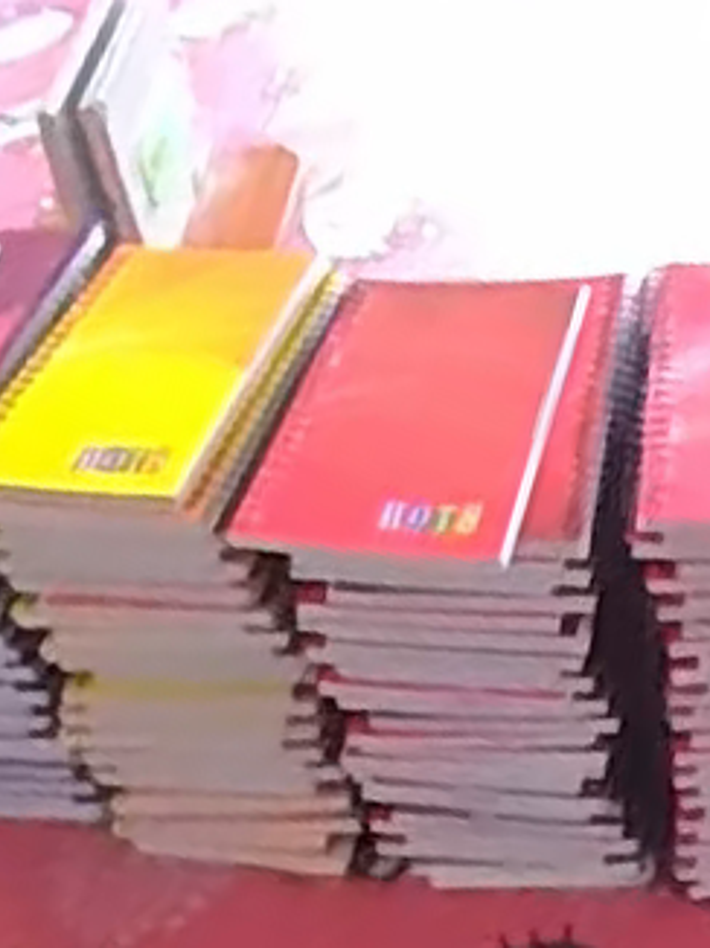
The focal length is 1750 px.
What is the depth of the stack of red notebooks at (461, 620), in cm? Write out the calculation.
Edge pixels: (419, 281), (442, 887)
Real span ≈ 20.8 cm
Span in the image = √((442 - 419)² + (887 - 281)²) = 606 px
Distance from the camera = focal length × real span / span in the image = 1750 × 20.8 / 606 = 60.1 cm
